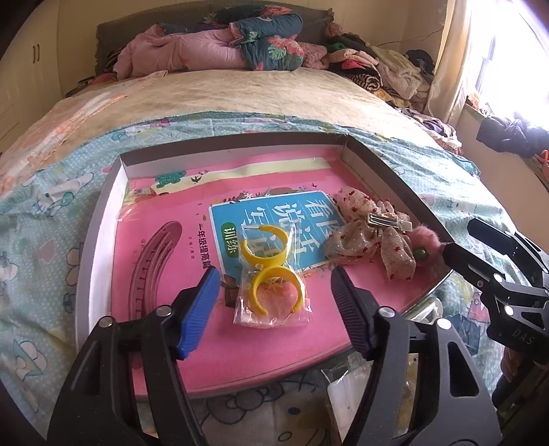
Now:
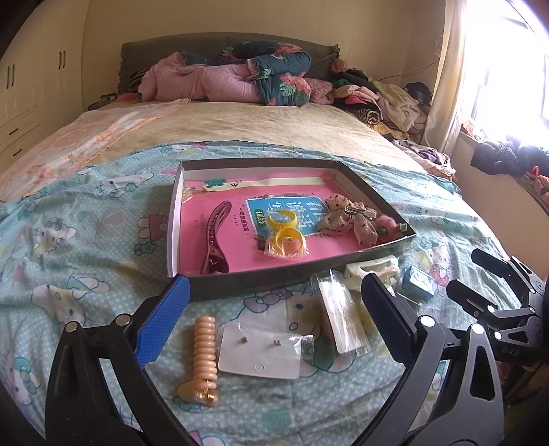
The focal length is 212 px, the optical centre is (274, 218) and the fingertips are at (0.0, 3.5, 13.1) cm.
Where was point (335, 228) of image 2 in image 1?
[353, 254]
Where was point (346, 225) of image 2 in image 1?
[369, 248]
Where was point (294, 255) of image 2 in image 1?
[286, 319]
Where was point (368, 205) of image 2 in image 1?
[398, 208]
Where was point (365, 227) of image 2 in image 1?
[400, 252]
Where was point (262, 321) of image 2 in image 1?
[236, 435]
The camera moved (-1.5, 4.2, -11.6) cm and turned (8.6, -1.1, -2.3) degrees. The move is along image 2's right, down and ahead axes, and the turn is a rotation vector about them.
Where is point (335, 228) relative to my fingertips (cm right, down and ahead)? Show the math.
In image 1: (353, 254)
Lens distortion: small
Without the rotation = (353, 254) rotated by (-8.6, 1.1, 2.3) degrees = (359, 292)
Parallax in y = 292 - 228 = 64 px
Pixels from centre = 292 - 218 = 74 px
Depth = (focal length × move down - pixels from centre × move ahead) / parallax = (212 × 4.2 - 74 × (-11.6)) / 64 = (890.4 - (-858.4)) / 64 = 1748.8 / 64 = 27.3 cm
Right of the camera ≈ 8.1 cm
Down from the camera ≈ 1.3 cm
From the fingertips = (right, down, depth) - fingertips = (8.1, 1.3, 27.3) - (0.0, 3.5, 13.1) = (8.1, -2.2, 14.2) cm
Between the fingers? no
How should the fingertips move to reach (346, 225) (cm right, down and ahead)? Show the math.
In image 1: (369, 248)
Lens distortion: small
Without the rotation = (369, 248) rotated by (-8.6, 1.1, 2.3) degrees = (375, 286)
Parallax in y = 286 - 225 = 61 px
Pixels from centre = 286 - 218 = 68 px
Depth = (focal length × move down - pixels from centre × move ahead) / parallax = (212 × 4.2 - 68 × (-11.6)) / 61 = (890.4 - (-788.8)) / 61 = 1679.2 / 61 = 27.5 cm
Right of the camera ≈ 9.7 cm
Down from the camera ≈ 0.9 cm
From the fingertips = (right, down, depth) - fingertips = (9.7, 0.9, 27.5) - (0.0, 3.5, 13.1) = (9.7, -2.6, 14.4) cm
Between the fingers? no
